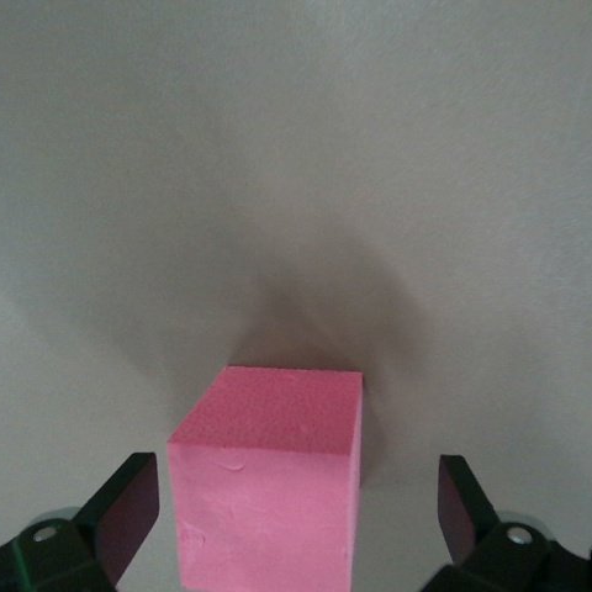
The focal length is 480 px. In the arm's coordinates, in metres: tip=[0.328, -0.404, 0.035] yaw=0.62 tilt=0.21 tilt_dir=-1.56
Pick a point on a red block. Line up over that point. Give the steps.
Red block: at (270, 475)
Where the gripper would land: (298, 481)
Offset right in the image ≈ -0.005 m
Offset up in the image ≈ 0.014 m
Image right, in the arm's axes = (cos(yaw), sin(yaw)) = (cos(0.62), sin(0.62)) = (0.814, 0.581)
Image up, in the arm's axes = (-sin(yaw), cos(yaw)) = (-0.581, 0.814)
Move = offset right * image right + offset up * image up = -0.005 * (0.814, 0.581) + 0.014 * (-0.581, 0.814) = (-0.012, 0.008) m
Target = tip + move = (0.328, -0.404) + (-0.012, 0.008) = (0.316, -0.396) m
Length of the move = sqrt((-0.012)^2 + 0.008^2) = 0.014 m
Lined up before the move (within 0.02 m)? 0.014 < 0.02, so yes
